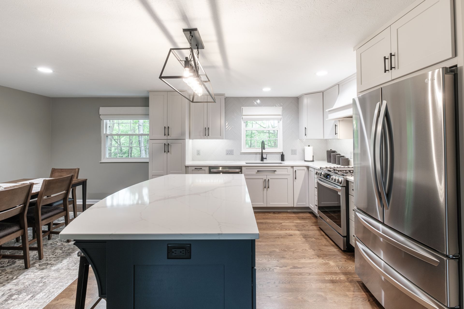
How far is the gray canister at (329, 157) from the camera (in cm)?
407.8
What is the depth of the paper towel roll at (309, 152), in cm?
435.5
